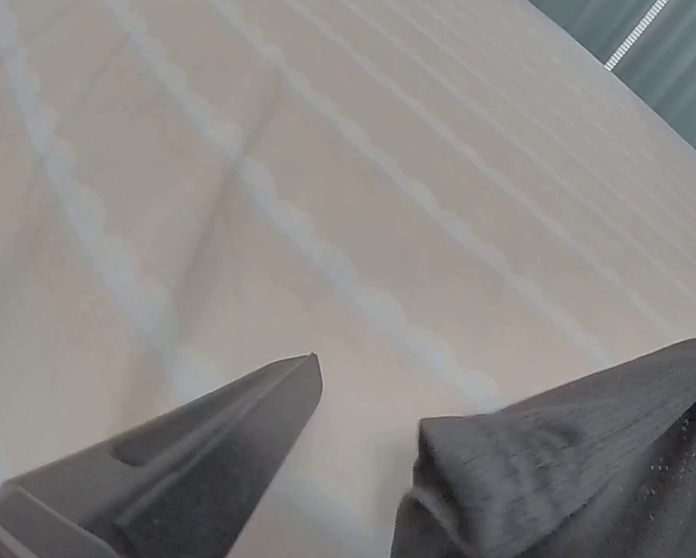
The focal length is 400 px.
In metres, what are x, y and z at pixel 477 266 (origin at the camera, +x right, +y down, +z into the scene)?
(0.070, -0.005, 0.217)

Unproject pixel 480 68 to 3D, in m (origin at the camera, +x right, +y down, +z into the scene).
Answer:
(0.136, -0.230, 0.387)

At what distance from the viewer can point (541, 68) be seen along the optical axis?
0.489 metres

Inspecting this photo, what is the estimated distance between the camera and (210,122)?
20.5 cm

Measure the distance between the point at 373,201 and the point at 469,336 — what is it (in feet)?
0.281

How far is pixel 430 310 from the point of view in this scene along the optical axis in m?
0.192

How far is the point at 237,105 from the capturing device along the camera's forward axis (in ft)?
0.714

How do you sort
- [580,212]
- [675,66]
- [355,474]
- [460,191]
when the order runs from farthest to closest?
[675,66], [580,212], [460,191], [355,474]

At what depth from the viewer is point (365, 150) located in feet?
0.779

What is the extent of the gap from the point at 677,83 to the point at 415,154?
1.213 metres

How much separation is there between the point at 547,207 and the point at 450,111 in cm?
11.2

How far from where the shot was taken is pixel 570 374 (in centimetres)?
19.5

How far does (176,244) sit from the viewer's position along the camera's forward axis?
6.54 inches

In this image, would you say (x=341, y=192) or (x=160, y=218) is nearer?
(x=160, y=218)

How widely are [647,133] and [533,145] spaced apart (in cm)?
43.6

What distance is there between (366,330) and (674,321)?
253 mm

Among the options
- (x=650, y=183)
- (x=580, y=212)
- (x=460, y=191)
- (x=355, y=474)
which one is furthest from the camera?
(x=650, y=183)

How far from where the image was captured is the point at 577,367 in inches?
7.84

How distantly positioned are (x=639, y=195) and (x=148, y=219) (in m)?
0.454

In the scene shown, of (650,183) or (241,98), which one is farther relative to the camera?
(650,183)

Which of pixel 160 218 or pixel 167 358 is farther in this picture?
pixel 160 218

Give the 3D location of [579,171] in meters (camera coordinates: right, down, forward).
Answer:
(0.221, -0.099, 0.338)

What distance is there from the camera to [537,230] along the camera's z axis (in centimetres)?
25.7
